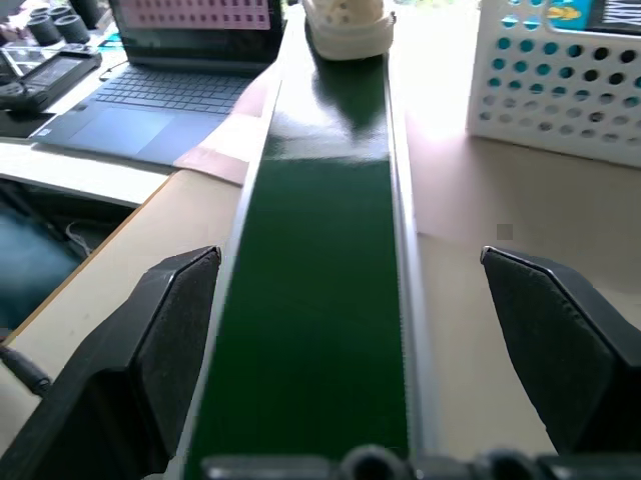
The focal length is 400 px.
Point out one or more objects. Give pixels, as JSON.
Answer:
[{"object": "belt", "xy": [317, 290]}]

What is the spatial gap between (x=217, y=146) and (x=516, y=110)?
247 millimetres

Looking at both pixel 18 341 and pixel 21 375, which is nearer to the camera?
pixel 21 375

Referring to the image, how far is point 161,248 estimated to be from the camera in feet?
0.905

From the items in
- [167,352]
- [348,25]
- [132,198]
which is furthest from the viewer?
[132,198]

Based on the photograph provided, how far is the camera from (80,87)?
2.312 feet

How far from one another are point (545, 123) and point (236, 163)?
24.7 centimetres

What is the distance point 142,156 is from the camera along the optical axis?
0.499m

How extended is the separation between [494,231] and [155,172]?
1.305 feet

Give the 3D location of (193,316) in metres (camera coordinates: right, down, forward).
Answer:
(-0.027, 0.016, 0.083)

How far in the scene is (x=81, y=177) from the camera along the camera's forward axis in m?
0.501

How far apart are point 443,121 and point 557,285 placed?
0.989ft

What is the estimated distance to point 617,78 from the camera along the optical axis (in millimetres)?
262

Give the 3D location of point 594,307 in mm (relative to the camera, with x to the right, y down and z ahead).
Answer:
(48, 12, 69)

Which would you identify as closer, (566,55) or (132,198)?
(566,55)

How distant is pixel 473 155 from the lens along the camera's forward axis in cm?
31.4

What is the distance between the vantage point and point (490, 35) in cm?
27.2

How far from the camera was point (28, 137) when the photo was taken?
0.588m
